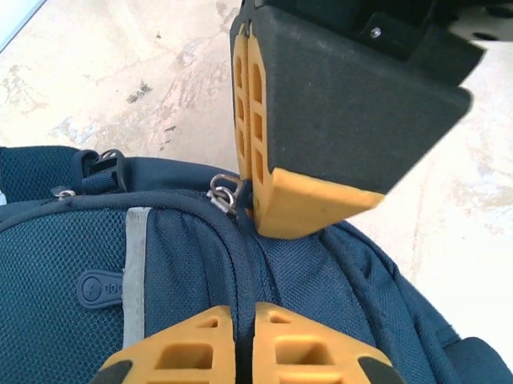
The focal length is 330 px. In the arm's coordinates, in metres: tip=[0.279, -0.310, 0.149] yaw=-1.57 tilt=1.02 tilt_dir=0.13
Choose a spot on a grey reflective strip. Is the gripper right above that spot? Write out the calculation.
Grey reflective strip: pixel (137, 269)
Spot straight below the gripper: (286, 362)
Gap right in the picture ≈ -0.040 m
Gap up in the picture ≈ 0.020 m
Picture right, in the arm's axes = (cos(yaw), sin(yaw)) = (cos(-1.57), sin(-1.57)) = (0.001, -1.000)
Picture up, in the arm's axes = (-sin(yaw), cos(yaw)) = (1.000, 0.001)
Move = gap right × picture right + gap up × picture up = -0.040 × (0.001, -1.000) + 0.020 × (1.000, 0.001) = (0.020, 0.040) m
New position = tip + move = (0.279, -0.310) + (0.020, 0.040) = (0.299, -0.270) m
Length of the move = √(0.020² + 0.040²) = 0.045 m
Lined up (within 0.02 m)? 0.045 ≥ 0.02, so no
